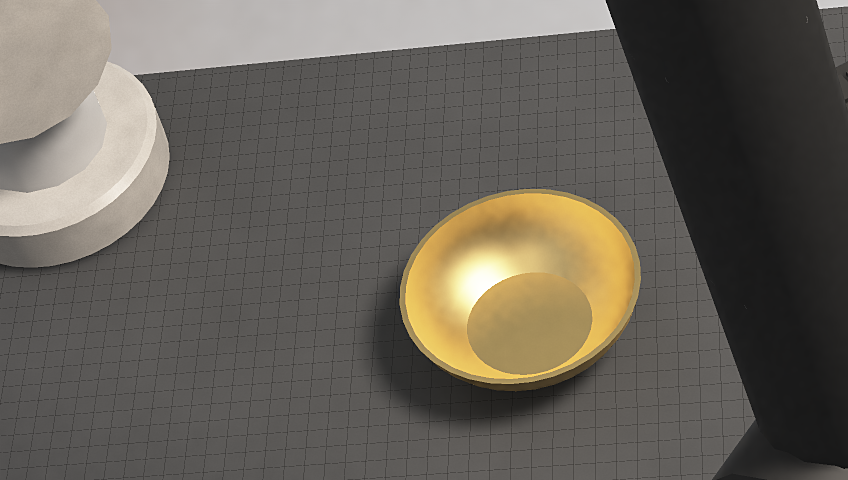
Q: Camera-to-bowl at (520,289) range (m)? Leave out the unit.
A: 1.3
Q: What's farther from the viewpoint: the spot at pixel (220,19) or the spot at pixel (23,120)?
A: spot at pixel (220,19)
Q: Compute the depth of the spot at pixel (290,184) in camera coordinates. Use m. Leave out the unit.
A: 1.4
Q: Given the spot at pixel (231,58) and the spot at pixel (688,244), return the one farther from the camera.
A: spot at pixel (231,58)
Q: camera to the spot at pixel (368,259) distance pls
Use m. Leave out the unit.
A: 1.4
